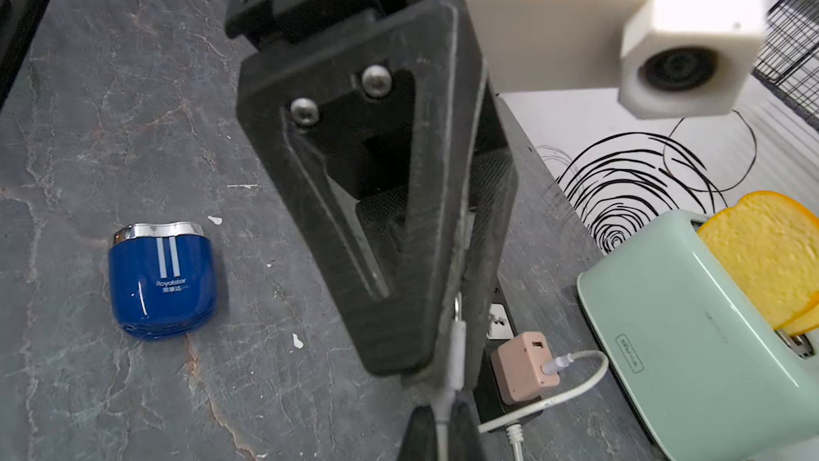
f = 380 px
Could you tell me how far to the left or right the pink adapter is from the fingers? right: 2.5 inches
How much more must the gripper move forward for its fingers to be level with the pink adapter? approximately 6.0 inches
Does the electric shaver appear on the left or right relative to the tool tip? left
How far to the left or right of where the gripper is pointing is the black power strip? right: 1.6 inches
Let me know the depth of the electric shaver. approximately 9.1 inches
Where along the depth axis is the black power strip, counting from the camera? approximately 12.5 inches
